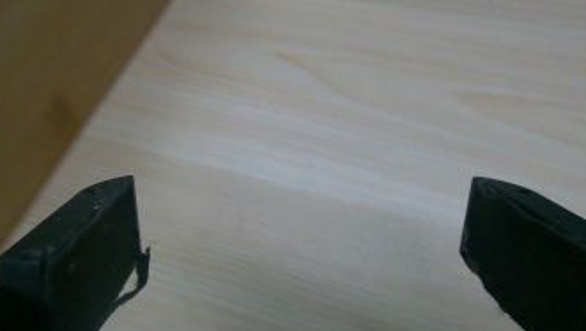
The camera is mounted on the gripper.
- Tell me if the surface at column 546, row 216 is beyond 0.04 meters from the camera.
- yes
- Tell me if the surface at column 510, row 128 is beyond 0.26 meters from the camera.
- no
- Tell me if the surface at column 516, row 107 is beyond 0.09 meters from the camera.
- yes
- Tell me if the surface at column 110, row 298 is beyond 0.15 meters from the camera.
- no
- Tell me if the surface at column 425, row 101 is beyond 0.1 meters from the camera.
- yes
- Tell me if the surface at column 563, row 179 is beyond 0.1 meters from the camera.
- yes
